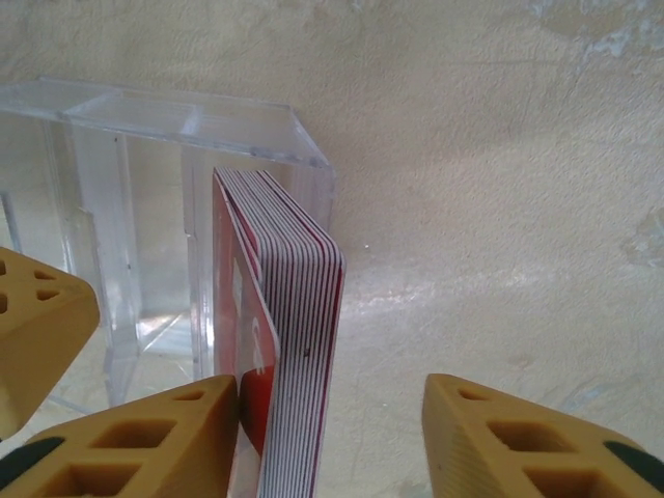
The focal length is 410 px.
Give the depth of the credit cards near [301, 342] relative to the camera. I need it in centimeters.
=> It's roughly 8.0 cm from the lens.
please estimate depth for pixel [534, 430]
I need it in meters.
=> Maybe 0.071 m.
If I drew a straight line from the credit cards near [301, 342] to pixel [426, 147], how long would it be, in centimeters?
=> Looks like 8.7 cm.
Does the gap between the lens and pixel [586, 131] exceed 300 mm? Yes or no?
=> no
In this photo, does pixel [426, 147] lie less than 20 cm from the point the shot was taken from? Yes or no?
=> yes
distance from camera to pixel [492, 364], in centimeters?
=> 16.9 cm from the camera.
